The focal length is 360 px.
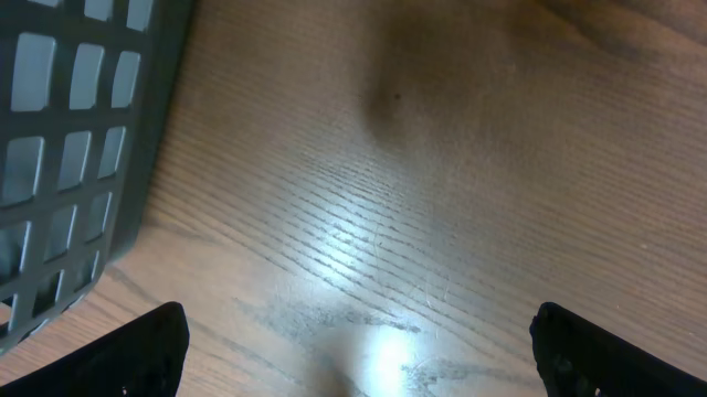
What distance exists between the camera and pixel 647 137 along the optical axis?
180 millimetres

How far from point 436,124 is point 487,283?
9.8 cm

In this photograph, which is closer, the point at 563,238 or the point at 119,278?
the point at 563,238

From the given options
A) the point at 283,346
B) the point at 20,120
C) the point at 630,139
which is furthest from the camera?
the point at 283,346

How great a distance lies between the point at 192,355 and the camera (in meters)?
0.259

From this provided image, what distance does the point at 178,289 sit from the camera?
247 mm

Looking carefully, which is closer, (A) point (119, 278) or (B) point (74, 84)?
(B) point (74, 84)

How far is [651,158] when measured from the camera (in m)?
0.182

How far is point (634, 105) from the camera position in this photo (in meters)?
0.178

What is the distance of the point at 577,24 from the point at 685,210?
0.112m

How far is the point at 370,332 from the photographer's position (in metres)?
0.231

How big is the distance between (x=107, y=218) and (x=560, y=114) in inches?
9.63

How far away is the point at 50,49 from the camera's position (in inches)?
4.65

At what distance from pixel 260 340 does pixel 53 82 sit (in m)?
0.188

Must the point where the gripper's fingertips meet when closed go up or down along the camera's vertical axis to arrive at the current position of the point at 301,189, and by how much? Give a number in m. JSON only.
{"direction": "up", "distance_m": 0.040}

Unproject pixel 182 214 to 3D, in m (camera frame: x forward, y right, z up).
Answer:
(0.233, -0.112, -0.010)

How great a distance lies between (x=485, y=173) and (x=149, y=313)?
0.169 m

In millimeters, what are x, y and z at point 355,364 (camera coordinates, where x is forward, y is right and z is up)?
(238, 0, -110)

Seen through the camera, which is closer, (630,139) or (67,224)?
(67,224)

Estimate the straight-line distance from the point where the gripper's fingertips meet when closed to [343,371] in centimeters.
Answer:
16.7

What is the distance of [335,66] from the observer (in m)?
0.196

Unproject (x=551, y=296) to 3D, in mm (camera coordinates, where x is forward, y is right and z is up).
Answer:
(206, 114, -56)

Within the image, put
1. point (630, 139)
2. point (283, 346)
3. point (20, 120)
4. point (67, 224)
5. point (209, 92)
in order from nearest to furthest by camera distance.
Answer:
point (20, 120) < point (67, 224) < point (630, 139) < point (209, 92) < point (283, 346)

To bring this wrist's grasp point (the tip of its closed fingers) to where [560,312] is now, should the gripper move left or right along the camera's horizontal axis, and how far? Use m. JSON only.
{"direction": "right", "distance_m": 0.049}

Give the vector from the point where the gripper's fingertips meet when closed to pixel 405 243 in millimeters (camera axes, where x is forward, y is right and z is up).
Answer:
(118, 31, 8)

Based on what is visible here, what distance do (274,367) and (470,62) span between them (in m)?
0.231

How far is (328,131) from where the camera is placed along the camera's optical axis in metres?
0.205
